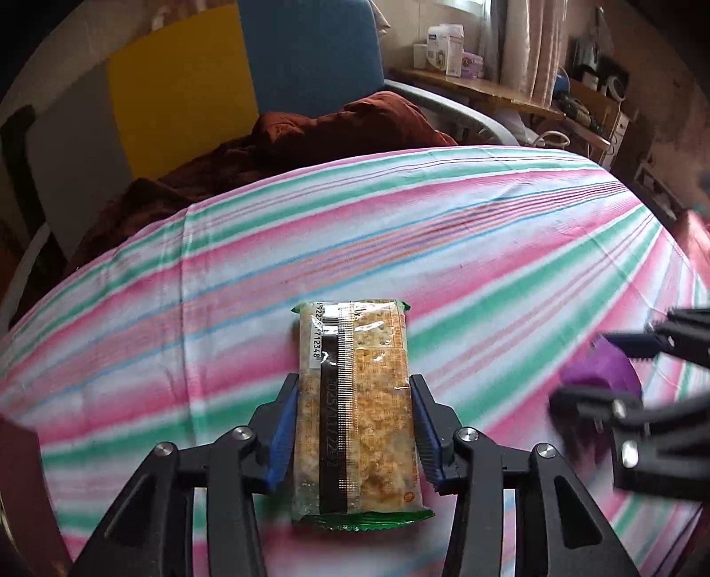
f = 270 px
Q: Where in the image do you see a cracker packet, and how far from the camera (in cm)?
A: 355,412, 10 centimeters
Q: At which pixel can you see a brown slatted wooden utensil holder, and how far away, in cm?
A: I don't see a brown slatted wooden utensil holder.
